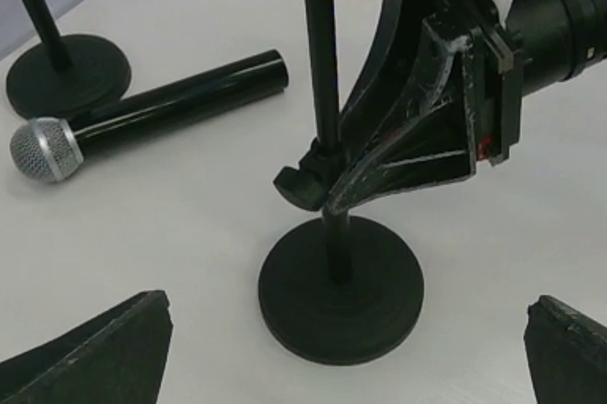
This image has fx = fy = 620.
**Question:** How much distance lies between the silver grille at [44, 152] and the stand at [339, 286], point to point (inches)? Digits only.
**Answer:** 9.6

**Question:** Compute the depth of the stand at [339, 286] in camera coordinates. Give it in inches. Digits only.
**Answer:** 16.6

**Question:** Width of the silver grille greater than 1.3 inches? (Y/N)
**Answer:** Y

